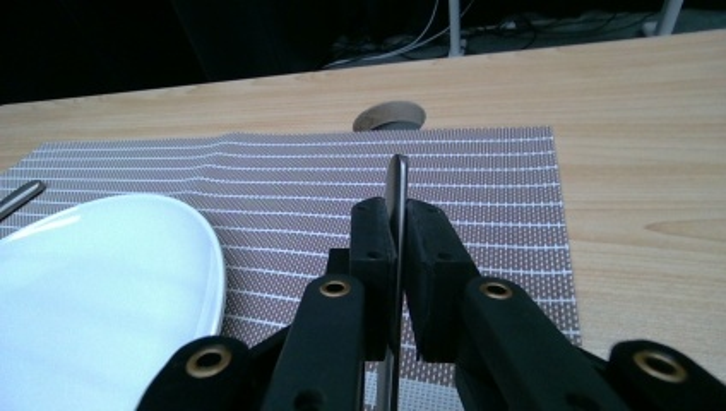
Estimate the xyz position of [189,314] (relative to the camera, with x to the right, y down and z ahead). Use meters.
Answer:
(-0.077, 0.049, 0.165)

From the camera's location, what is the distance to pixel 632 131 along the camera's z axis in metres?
0.195

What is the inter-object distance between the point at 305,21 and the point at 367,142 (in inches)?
59.72

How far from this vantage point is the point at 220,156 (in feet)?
0.880

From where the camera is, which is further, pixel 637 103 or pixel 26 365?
pixel 637 103

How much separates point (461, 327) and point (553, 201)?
126 millimetres

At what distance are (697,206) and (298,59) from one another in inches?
60.29

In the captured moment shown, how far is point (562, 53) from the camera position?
0.864ft

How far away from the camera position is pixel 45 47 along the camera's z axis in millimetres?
1098

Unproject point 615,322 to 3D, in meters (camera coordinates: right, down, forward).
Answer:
(0.090, 0.042, 0.131)

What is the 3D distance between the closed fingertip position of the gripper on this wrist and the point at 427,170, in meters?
0.103

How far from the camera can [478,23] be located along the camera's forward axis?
1697 millimetres

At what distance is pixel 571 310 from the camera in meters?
0.137

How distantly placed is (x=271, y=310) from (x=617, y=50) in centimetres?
27.6

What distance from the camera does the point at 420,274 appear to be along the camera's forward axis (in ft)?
0.253

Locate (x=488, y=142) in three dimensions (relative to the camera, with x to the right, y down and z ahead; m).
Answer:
(0.072, -0.036, 0.213)

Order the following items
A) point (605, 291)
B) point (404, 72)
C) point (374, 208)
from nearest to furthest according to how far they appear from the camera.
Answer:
1. point (374, 208)
2. point (605, 291)
3. point (404, 72)

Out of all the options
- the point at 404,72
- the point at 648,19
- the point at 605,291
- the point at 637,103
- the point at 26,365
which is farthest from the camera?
the point at 648,19

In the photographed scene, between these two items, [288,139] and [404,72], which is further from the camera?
[404,72]

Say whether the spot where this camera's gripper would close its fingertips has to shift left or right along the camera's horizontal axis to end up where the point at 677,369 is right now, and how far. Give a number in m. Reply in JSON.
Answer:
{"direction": "right", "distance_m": 0.036}

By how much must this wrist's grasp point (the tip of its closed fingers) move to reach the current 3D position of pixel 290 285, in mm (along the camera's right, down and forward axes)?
(-42, 31, 61)

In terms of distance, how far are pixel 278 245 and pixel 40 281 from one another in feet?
0.462

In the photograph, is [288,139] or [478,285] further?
[288,139]

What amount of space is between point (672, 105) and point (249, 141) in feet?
0.864

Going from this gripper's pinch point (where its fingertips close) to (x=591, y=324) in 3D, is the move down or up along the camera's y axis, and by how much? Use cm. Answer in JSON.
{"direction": "down", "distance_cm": 3.6}

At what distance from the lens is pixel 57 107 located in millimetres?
426

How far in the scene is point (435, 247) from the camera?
78 mm
